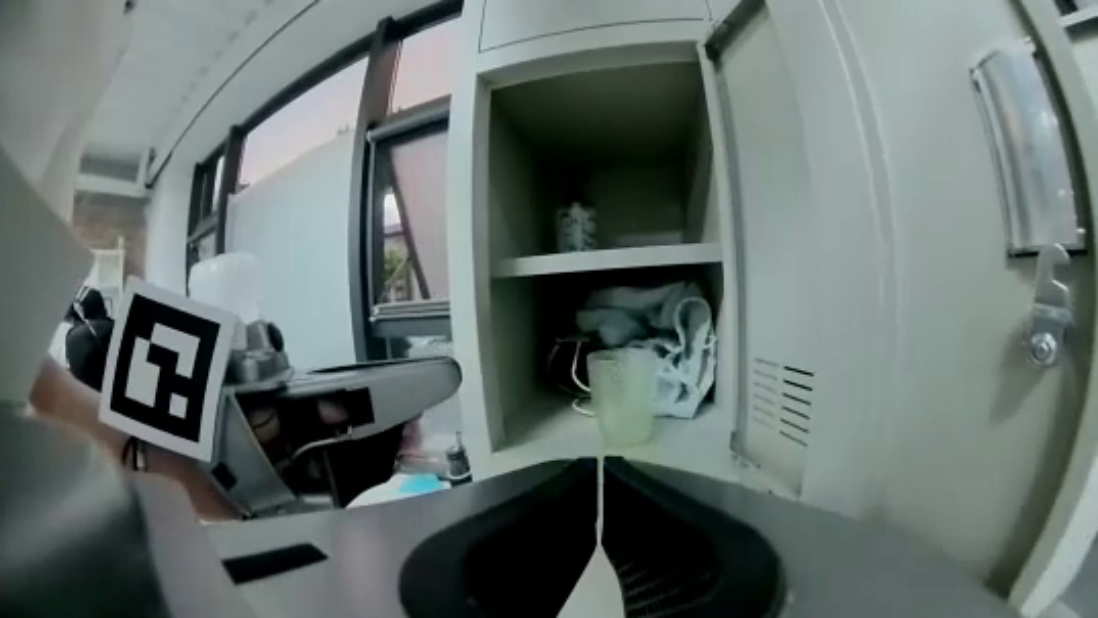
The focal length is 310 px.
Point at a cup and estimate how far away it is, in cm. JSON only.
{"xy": [622, 375], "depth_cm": 32.8}
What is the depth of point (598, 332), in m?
0.503
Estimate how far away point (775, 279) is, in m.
0.223
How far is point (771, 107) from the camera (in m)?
0.195
